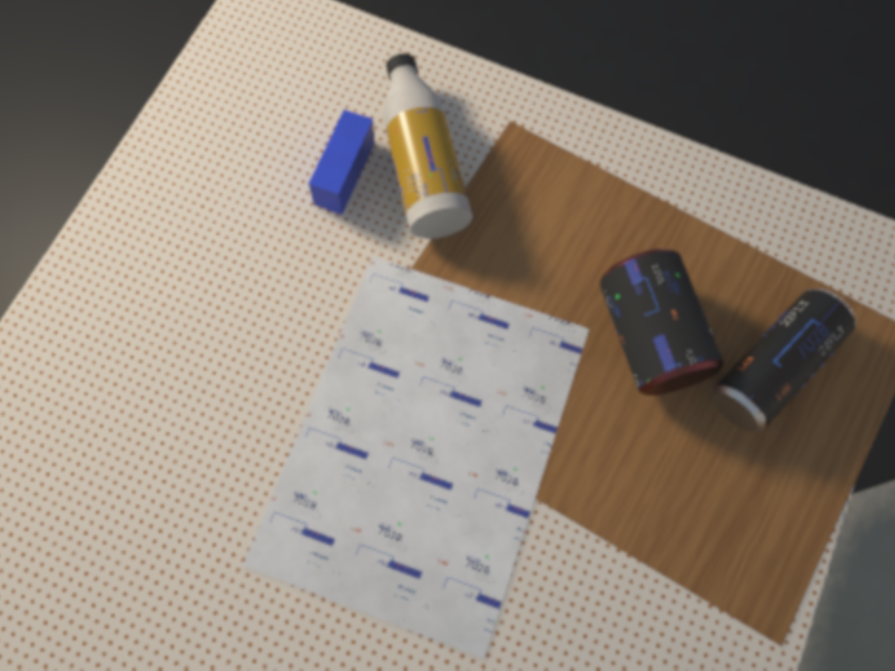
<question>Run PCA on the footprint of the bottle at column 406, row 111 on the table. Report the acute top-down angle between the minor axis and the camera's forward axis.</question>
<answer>About 77 degrees</answer>
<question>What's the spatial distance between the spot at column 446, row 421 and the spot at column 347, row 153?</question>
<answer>About 261mm</answer>
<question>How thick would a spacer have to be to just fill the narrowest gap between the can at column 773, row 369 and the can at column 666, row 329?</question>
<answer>About 6mm</answer>
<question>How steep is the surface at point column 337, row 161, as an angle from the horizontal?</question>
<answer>About 0 degrees</answer>
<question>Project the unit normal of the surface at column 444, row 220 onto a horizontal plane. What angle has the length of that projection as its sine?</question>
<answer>About 90 degrees</answer>
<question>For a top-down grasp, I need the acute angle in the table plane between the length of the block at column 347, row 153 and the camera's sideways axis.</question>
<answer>About 70 degrees</answer>
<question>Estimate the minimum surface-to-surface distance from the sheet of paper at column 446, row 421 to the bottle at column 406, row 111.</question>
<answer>About 30mm</answer>
